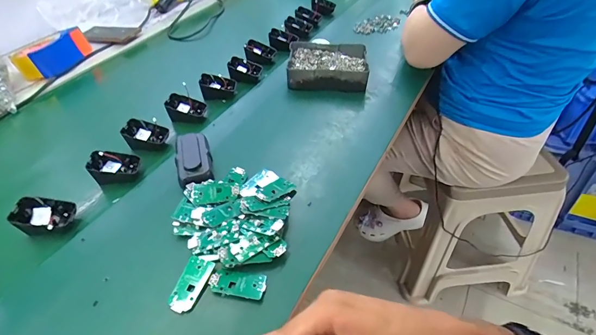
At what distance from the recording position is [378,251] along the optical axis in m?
1.244

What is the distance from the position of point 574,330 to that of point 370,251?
63.4cm

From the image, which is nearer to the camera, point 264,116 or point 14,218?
point 14,218

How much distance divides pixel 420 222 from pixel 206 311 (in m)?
0.884

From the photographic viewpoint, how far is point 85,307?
15.06 inches

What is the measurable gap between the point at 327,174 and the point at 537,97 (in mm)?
451

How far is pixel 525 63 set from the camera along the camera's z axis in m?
0.617

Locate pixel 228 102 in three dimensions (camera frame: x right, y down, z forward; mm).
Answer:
(-139, -129, 677)

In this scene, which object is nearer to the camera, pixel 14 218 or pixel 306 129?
pixel 14 218

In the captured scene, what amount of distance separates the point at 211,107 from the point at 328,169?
299 mm

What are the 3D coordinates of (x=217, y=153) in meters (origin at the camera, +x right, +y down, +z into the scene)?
(-0.127, -0.022, 0.538)

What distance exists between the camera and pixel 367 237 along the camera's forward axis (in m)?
1.164

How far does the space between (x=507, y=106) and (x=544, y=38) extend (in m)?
0.135

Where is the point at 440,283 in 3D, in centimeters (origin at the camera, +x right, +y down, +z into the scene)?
(42.2, 34.4, 101.3)

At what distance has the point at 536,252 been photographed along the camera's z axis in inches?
38.18

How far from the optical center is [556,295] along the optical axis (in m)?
1.098

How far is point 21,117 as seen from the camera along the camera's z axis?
737mm

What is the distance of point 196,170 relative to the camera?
1.633ft

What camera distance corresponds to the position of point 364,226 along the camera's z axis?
3.773 feet

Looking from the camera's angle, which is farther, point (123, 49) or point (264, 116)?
point (123, 49)

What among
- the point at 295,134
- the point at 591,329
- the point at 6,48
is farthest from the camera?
the point at 591,329

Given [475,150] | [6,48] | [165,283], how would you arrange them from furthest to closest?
1. [6,48]
2. [475,150]
3. [165,283]

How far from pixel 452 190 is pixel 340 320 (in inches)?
26.72
